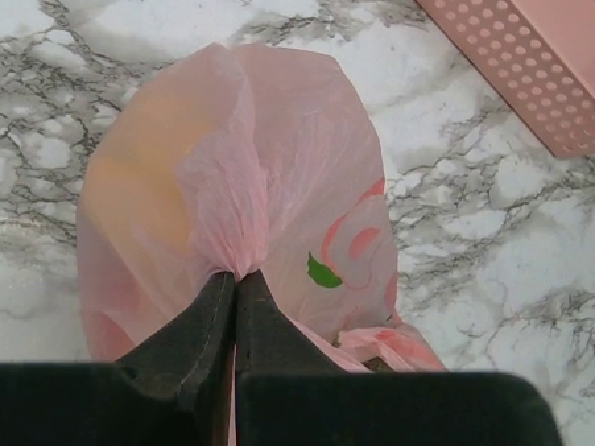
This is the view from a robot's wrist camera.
the spot at (479, 265) camera distance (inches): 19
the spot at (304, 11) camera distance (inches): 17
the spot at (23, 251) camera distance (inches): 13
the spot at (470, 224) camera distance (inches): 19
the spot at (579, 271) camera distance (inches): 22
the spot at (83, 27) camera distance (inches): 14
the spot at (566, 308) depth (inches): 21
spatial distance the spot at (579, 271) to the spot at (479, 265) (inches): 5
